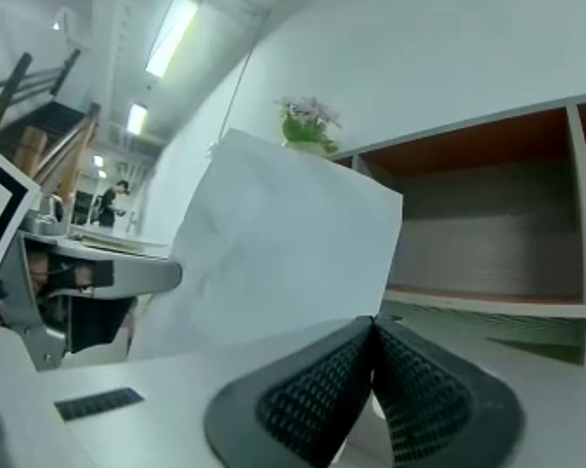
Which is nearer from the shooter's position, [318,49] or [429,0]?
[429,0]

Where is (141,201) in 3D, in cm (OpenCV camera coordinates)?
(-257.2, -45.5, 440.8)

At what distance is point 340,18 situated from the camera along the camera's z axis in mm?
837

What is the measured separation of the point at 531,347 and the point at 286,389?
370 mm

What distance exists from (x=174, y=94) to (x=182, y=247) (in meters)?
3.986

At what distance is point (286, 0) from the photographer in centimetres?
151.6

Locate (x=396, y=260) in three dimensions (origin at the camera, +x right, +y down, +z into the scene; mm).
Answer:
(186, 54, 460)

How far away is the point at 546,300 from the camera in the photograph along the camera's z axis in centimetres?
19.4

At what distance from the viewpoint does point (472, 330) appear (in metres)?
0.319

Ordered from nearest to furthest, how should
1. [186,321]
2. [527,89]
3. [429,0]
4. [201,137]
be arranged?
[186,321] < [527,89] < [429,0] < [201,137]

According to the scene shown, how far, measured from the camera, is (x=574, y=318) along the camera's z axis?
0.476ft

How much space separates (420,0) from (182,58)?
292.1 centimetres

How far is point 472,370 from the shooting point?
63 millimetres

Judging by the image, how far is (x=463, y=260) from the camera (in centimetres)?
35.3

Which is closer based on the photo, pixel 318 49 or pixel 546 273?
pixel 546 273

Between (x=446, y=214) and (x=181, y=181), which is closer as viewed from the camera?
(x=446, y=214)

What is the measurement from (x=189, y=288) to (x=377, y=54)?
0.738 metres

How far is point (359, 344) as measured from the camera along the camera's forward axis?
0.105 m

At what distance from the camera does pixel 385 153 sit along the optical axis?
0.378 m

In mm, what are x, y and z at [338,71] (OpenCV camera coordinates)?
(125, -524, 743)

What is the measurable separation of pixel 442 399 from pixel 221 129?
72.42 inches

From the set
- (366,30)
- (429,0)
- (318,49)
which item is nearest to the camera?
(429,0)

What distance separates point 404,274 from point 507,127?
0.301 metres
